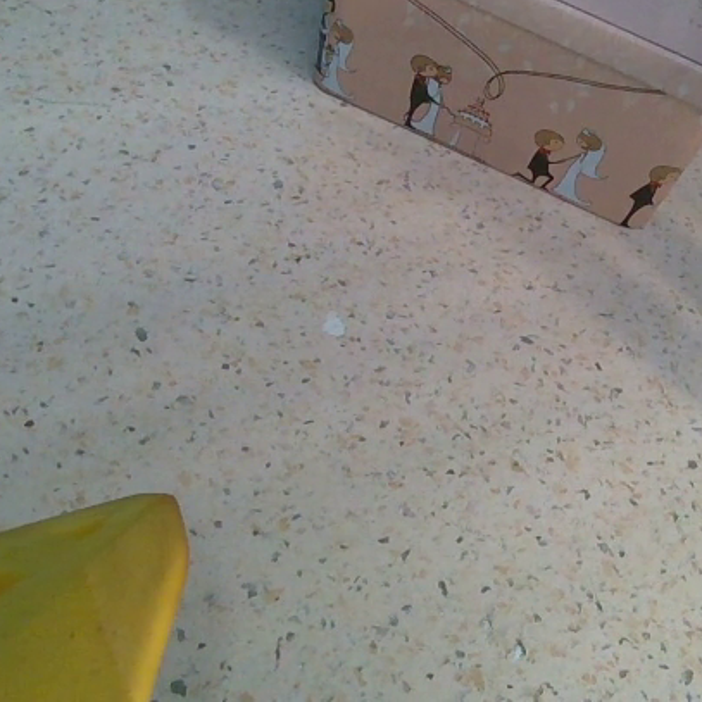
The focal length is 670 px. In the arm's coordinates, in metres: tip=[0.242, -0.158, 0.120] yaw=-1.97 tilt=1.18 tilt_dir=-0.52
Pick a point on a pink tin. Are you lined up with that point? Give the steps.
Pink tin: at (556, 25)
Going straight down, the gripper lands at: (341, 675)
Error right in the picture ≈ 0.047 m
Error up in the picture ≈ 0.204 m
Picture right, in the arm's axes = (cos(yaw), sin(yaw)) = (cos(-1.97), sin(-1.97)) = (-0.389, -0.921)
Picture up, in the arm's axes = (-sin(yaw), cos(yaw)) = (0.921, -0.389)
Move = error right × picture right + error up × picture up = 0.047 × (-0.389, -0.921) + 0.204 × (0.921, -0.389) = (0.170, -0.123) m
Target = tip + move = (0.242, -0.158) + (0.170, -0.123) = (0.412, -0.281) m
Distance to move = √(0.170² + (-0.123)²) = 0.210 m
Lined up (within 0.02 m)? 0.210 ≥ 0.02, so no
